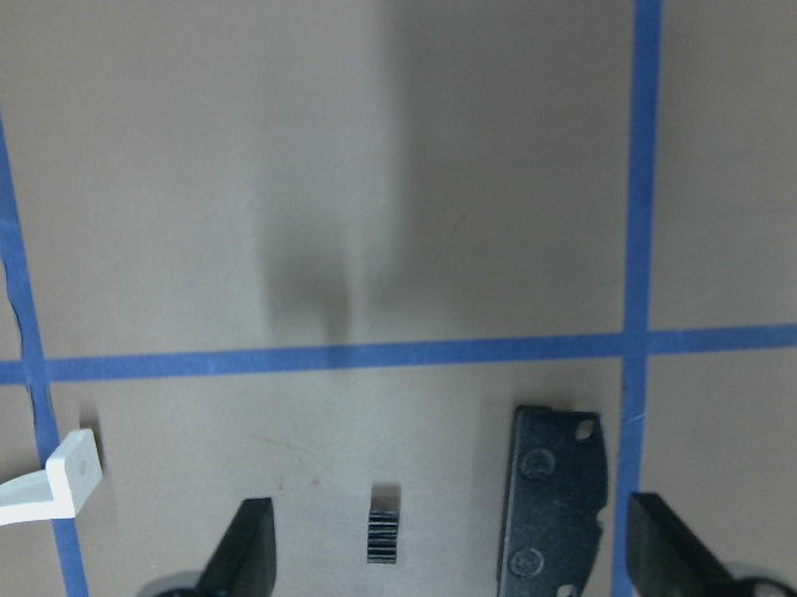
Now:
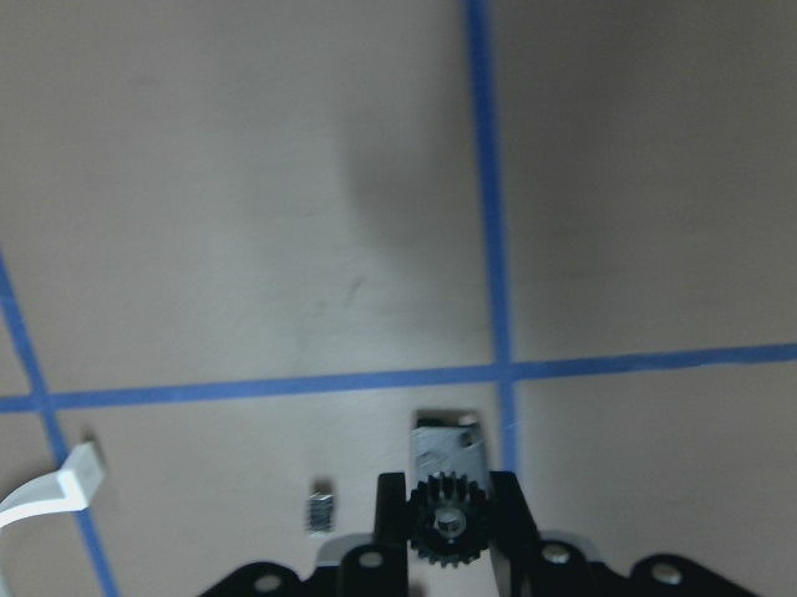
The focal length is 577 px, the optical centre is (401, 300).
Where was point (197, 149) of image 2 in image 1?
[268, 37]
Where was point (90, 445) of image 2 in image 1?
[88, 432]
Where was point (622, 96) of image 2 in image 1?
out of view
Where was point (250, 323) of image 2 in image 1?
[315, 270]
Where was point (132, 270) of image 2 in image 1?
[170, 193]
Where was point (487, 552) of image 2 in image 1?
on the gripper
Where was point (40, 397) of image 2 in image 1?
[34, 363]
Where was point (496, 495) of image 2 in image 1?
on the gripper
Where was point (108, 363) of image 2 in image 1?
[126, 319]
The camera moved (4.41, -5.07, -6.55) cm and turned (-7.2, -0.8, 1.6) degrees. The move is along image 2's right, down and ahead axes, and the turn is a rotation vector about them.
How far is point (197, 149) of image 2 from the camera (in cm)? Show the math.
Match in image 1: (268, 37)
Lens distortion: small
Corrected for the turn = (268, 37) rotated by (7.2, 0.8, -1.6) degrees = (259, -51)
Disparity in y = -51 - 149 = -200 px
Pixels from centre = -51 - 300 = -351 px
Depth = (focal length * move down - pixels from centre * move ahead) / disparity = (577 * (-5.07) - (-351) * (-6.55)) / (-200) = (-2925.39 - 2299.05) / (-200) = -5224.44 / (-200) = 26.1 cm
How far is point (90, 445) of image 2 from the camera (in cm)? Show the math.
Match in image 1: (88, 432)
Lens distortion: small
Corrected for the turn = (88, 432) rotated by (7.2, 0.8, -1.6) degrees = (108, 365)
Disparity in y = 365 - 445 = -80 px
Pixels from centre = 365 - 300 = 65 px
Depth = (focal length * move down - pixels from centre * move ahead) / disparity = (577 * (-5.07) - 65 * (-6.55)) / (-80) = (-2925.39 - (-425.75)) / (-80) = -2499.64 / (-80) = 31.2 cm
